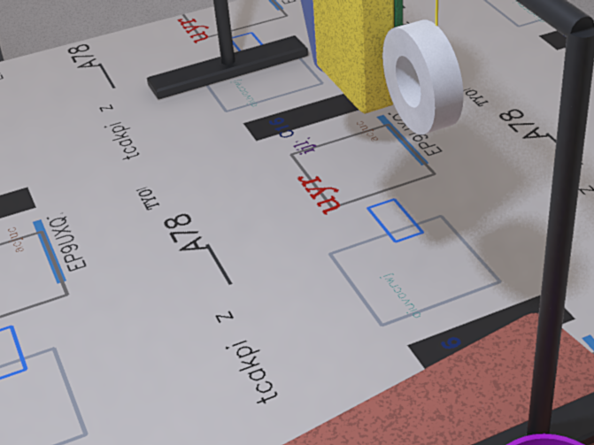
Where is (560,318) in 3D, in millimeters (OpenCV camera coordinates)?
(149, 55, 611)

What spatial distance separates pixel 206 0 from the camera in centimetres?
256.0

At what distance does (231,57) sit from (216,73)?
0.074 ft

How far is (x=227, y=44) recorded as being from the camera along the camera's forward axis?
1.049 m

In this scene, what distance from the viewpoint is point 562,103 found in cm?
52.3

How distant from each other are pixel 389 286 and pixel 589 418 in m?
0.190

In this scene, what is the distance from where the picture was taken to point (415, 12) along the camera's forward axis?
45.07 inches

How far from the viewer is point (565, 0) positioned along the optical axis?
0.510 m

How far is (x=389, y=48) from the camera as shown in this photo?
2.166ft

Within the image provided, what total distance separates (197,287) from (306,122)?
9.18 inches

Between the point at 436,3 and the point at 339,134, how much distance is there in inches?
14.16

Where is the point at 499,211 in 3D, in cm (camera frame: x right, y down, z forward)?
(16.5, -0.9, 87.8)

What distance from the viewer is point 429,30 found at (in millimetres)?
631

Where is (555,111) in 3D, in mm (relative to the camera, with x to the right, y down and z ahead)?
(236, -102, 985)

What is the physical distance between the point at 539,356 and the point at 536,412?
0.160 ft

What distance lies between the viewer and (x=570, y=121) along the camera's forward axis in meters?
0.525

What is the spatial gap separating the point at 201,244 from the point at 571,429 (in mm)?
333

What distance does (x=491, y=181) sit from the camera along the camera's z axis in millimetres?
910
